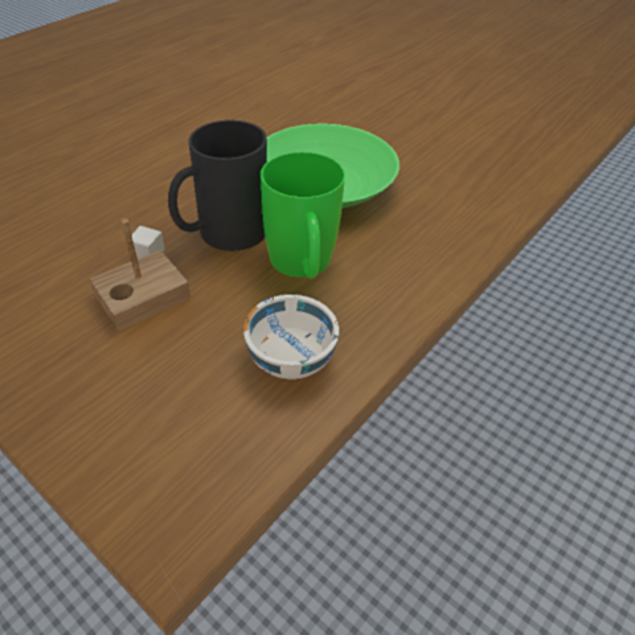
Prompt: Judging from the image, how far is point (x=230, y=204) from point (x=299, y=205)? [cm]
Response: 9.1 cm

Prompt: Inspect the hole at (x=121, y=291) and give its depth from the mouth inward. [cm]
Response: 1.7 cm

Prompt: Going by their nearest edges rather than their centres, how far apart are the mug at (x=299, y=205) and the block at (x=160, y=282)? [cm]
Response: 9.3 cm

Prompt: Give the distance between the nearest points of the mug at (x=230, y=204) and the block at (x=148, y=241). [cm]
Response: 2.1 cm

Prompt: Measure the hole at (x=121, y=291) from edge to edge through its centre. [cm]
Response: 2.4 cm

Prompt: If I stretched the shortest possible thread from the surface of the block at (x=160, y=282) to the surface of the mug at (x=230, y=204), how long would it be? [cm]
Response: 3.0 cm

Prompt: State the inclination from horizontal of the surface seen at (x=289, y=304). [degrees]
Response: 83°

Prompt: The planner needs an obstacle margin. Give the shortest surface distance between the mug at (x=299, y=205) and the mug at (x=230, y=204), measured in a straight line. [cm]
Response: 1.0 cm

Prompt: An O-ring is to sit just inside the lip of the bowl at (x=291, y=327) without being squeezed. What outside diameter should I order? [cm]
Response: 7.6 cm

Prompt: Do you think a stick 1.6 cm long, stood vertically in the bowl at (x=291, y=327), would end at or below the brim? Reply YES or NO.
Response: YES

